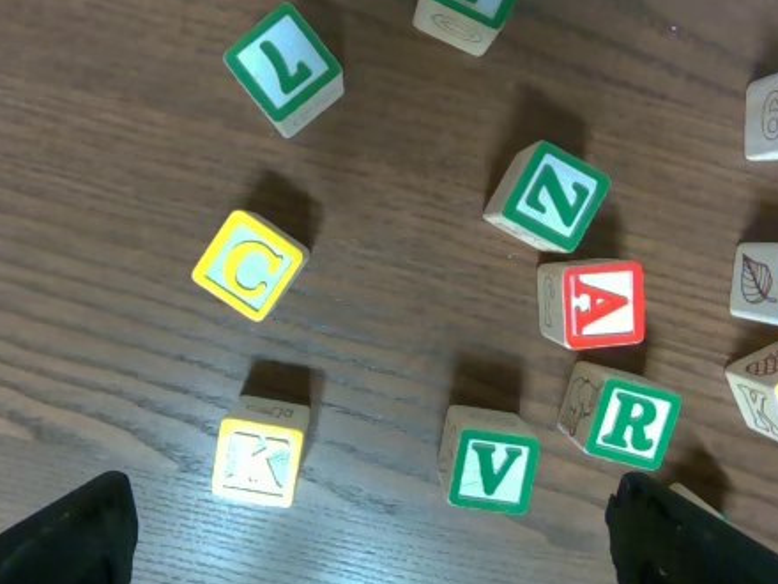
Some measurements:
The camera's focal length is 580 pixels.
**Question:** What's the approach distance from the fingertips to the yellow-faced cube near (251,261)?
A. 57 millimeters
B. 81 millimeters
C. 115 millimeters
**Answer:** C. 115 millimeters

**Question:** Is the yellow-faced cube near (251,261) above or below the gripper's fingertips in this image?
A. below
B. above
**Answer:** B. above

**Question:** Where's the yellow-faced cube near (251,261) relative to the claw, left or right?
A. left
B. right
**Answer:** A. left

